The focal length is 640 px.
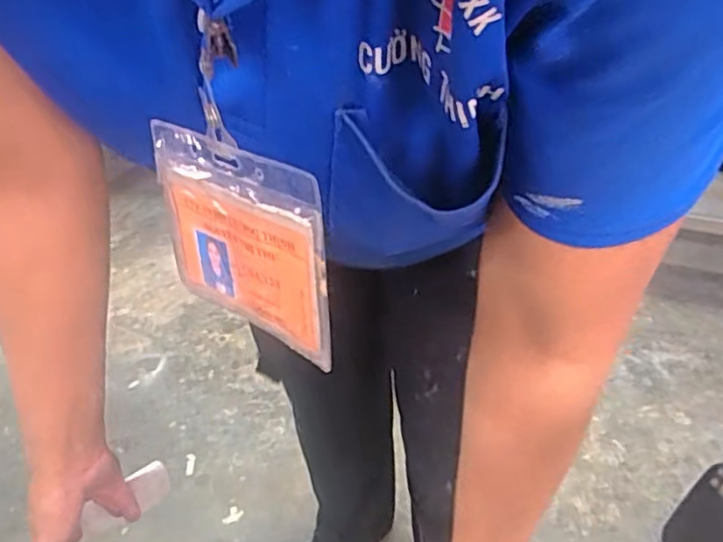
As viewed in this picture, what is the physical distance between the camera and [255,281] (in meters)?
0.265

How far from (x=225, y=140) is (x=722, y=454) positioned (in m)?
1.276

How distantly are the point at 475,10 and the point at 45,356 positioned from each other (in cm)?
34.7

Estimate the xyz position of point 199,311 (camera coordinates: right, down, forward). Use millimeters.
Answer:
(-441, 111, 1729)

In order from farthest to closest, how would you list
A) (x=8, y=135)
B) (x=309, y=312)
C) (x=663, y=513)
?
(x=663, y=513), (x=8, y=135), (x=309, y=312)

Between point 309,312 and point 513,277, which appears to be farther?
point 513,277

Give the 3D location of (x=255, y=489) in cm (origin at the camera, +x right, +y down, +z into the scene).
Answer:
(-20.1, 41.3, 120.4)

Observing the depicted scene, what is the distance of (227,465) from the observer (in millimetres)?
1259

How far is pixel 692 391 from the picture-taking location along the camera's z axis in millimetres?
1324

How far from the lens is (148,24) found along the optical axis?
0.248 meters

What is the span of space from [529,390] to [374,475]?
63.8 centimetres

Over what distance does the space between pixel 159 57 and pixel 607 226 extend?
0.190 metres

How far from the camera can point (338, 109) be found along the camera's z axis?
242 millimetres

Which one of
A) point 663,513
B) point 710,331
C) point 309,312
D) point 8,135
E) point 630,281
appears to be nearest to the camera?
point 309,312

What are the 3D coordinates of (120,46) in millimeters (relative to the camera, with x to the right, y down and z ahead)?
(-99, -92, 260)

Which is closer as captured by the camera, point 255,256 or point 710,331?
point 255,256

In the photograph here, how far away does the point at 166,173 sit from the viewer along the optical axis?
0.903 ft

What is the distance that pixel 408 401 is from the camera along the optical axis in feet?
2.109

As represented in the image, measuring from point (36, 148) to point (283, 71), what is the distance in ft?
0.529

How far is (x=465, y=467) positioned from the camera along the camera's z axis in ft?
1.275

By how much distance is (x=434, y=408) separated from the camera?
59.9cm

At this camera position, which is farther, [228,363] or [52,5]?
[228,363]

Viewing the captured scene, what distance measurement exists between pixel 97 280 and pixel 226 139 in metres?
0.202
